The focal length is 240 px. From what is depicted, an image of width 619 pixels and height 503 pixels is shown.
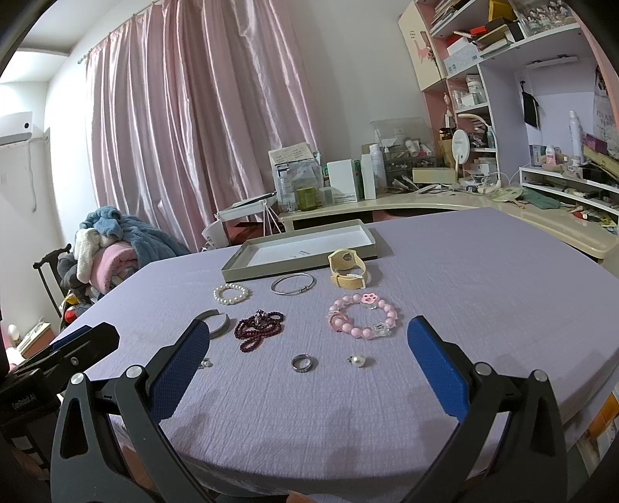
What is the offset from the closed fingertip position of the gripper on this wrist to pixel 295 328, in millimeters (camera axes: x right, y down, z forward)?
(-18, 57, 153)

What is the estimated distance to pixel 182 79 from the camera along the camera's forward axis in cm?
98.0

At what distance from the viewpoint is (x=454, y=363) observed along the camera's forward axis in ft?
0.218

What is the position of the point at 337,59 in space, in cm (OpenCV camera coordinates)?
(16.7, -112.5, 105.5)

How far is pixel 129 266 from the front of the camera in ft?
3.107

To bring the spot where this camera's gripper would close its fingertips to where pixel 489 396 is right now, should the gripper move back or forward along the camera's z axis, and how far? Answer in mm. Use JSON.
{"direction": "back", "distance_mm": 82}

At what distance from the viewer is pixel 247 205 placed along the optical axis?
91.9 cm

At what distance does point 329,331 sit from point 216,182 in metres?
1.220

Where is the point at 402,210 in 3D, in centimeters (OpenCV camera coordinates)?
(37.0, -16.3, 89.1)

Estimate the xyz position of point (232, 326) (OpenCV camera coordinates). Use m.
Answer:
(-0.106, 0.104, 0.310)

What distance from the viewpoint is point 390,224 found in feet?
1.911

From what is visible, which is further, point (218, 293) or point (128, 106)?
point (128, 106)

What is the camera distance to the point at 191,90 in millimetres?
1024

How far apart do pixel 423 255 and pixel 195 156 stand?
4.066 feet

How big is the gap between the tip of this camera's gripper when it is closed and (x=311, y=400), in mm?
105

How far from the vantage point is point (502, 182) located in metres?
0.702

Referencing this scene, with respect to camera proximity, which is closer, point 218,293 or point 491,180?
point 218,293

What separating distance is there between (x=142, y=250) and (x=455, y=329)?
127.4 centimetres

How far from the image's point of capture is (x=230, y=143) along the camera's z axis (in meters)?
1.156

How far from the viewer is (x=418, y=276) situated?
33.0 cm

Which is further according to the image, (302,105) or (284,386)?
(302,105)

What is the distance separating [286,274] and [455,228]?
389 millimetres

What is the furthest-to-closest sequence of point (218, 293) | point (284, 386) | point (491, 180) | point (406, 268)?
point (491, 180) → point (218, 293) → point (406, 268) → point (284, 386)

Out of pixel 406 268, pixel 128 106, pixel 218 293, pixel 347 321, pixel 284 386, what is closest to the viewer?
pixel 284 386

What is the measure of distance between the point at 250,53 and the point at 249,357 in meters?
1.523

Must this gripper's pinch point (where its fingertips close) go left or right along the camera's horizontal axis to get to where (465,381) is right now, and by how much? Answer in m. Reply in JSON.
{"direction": "right", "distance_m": 0.050}

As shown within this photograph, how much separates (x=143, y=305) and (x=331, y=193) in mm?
842
